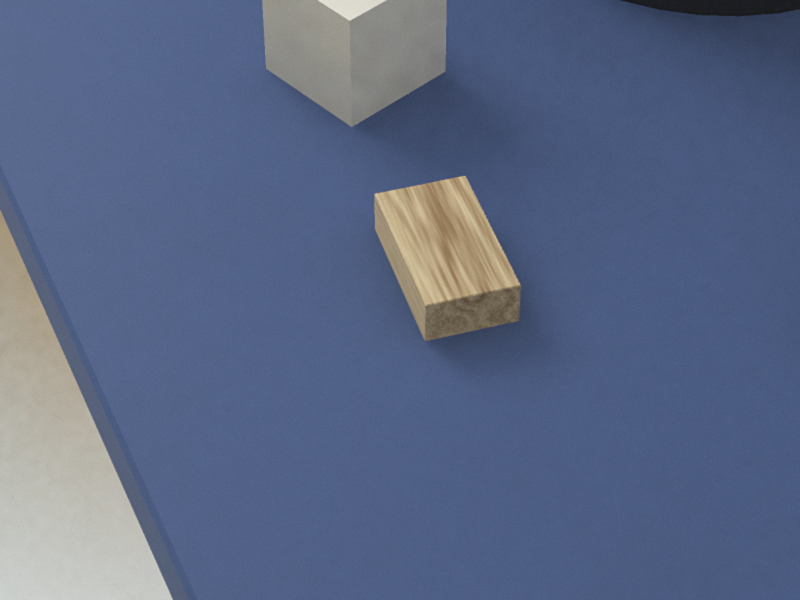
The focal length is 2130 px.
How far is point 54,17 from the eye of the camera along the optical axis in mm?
896

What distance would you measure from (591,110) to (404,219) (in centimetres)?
11.5

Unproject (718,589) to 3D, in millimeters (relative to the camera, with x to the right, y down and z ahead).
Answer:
(101, 92, 677)

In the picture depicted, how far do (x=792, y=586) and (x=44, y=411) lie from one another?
137.1cm

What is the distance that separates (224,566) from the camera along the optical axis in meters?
0.683

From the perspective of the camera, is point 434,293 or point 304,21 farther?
point 304,21

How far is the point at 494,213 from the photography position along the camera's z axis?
806 millimetres

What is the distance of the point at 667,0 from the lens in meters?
0.895

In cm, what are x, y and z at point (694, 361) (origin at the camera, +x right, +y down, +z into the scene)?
(10.4, 2.2, 75.0)

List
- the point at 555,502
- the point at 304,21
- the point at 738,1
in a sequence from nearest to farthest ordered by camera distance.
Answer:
the point at 555,502 < the point at 304,21 < the point at 738,1

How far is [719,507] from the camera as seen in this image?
0.701 meters

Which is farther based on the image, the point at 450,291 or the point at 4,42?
the point at 4,42

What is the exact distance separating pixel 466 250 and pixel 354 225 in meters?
0.056

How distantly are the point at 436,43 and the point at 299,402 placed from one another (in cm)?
18.9

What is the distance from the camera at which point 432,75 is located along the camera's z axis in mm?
864

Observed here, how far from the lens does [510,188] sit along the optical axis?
2.680 ft

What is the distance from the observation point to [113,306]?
2.526 ft
